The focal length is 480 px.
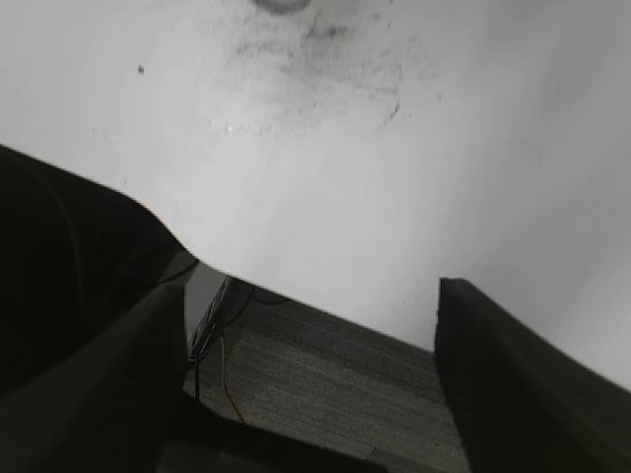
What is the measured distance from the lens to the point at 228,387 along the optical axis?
4.150ft

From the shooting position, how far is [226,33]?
19.8 cm

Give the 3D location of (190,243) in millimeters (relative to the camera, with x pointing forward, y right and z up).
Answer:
(254, -67, -13)

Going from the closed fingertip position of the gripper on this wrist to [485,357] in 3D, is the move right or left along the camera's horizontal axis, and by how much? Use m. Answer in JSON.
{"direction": "right", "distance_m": 0.033}

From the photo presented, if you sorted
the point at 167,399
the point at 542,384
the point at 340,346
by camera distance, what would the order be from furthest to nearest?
1. the point at 340,346
2. the point at 167,399
3. the point at 542,384

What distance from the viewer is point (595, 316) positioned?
0.853 ft

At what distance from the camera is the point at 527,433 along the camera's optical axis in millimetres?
75

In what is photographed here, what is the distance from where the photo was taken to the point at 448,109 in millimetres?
208

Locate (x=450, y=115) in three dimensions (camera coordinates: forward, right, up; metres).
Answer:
(0.209, 0.057, 0.044)

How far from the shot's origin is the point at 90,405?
72 mm

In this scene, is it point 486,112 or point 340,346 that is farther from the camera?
point 340,346

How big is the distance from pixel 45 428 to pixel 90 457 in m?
0.010

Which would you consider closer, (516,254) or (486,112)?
(486,112)

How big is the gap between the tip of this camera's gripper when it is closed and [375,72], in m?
0.121

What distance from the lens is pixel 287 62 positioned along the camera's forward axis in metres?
0.202

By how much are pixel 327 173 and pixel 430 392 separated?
1123mm

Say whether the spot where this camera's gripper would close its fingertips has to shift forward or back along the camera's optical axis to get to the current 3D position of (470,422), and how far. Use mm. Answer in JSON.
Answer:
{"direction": "back", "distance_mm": 21}

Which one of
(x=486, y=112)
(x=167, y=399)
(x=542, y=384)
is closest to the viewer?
(x=542, y=384)

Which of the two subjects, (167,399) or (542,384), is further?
(167,399)

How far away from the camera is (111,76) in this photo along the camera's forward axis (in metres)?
0.211

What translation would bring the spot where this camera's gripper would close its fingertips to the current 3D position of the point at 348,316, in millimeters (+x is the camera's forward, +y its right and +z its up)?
(152, 18, -30)

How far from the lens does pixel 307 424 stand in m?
1.309

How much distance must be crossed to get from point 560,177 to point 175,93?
17.6cm

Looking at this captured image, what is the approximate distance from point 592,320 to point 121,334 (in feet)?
0.830

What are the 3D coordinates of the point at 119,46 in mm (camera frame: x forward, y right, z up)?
(204, -83, 72)

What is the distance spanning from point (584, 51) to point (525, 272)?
109mm

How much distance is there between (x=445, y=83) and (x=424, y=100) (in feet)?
0.034
